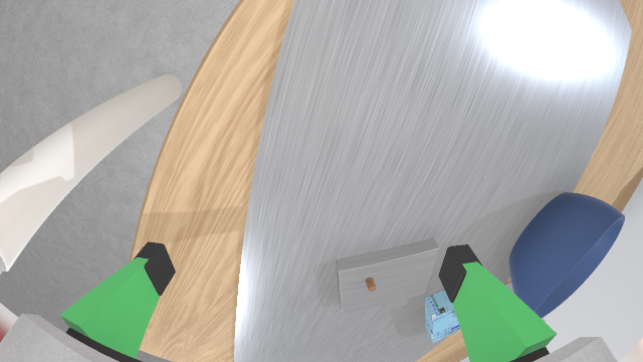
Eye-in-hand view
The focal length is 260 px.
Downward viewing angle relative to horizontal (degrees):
57
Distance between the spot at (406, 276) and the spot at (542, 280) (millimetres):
123
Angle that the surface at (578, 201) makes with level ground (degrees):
70
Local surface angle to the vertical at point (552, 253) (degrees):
12
